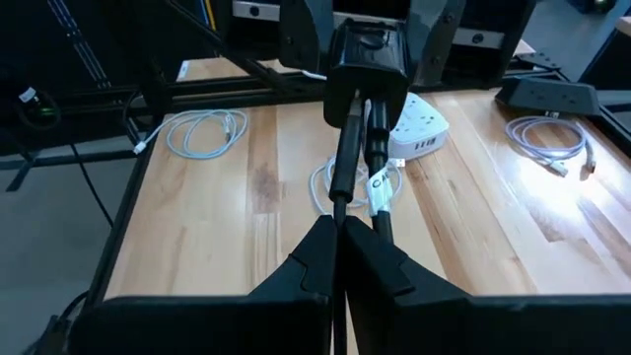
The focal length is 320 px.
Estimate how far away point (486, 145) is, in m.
0.497
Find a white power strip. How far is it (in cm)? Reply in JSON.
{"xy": [419, 132], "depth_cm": 46.1}
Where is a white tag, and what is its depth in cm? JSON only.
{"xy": [380, 192], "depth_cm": 10.5}
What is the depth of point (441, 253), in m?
0.380
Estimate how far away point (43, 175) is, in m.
1.623
